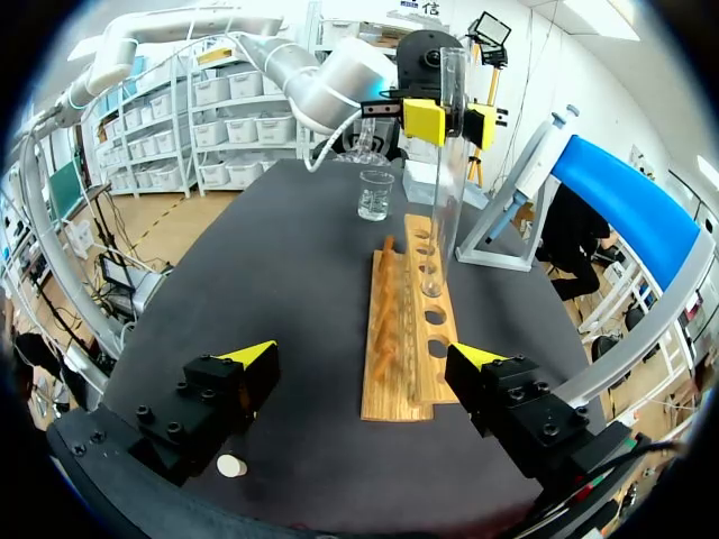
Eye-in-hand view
The depth of point 320,385 is 21.1 cm.
The depth of point 490,263 is 37.9 cm.
The depth of point 247,366 is 7.7 cm.
The depth of point 209,153 is 194.1 cm.
The depth of point 520,144 is 189.2 cm.
